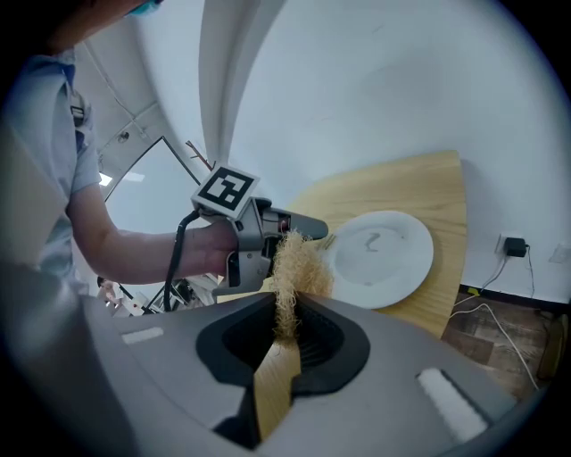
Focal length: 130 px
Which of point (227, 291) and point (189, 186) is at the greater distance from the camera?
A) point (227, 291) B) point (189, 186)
B) point (189, 186)
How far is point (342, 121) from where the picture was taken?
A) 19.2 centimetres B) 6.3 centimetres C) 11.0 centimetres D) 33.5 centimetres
D) 33.5 centimetres
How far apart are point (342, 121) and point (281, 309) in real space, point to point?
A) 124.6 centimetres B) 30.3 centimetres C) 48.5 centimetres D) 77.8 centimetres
C) 48.5 centimetres
